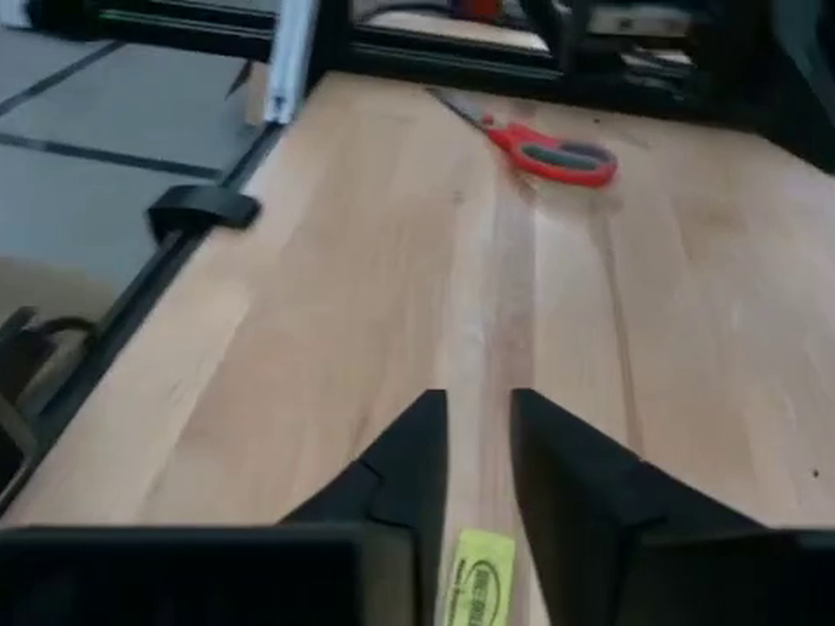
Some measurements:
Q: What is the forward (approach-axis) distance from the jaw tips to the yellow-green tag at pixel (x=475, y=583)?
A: 5.2 cm in the pointing direction.
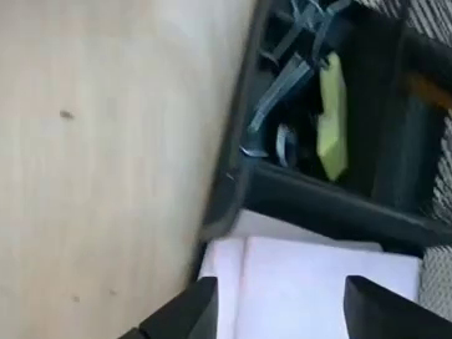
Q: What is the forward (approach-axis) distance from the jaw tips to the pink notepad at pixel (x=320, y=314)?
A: 5.7 cm in the pointing direction.
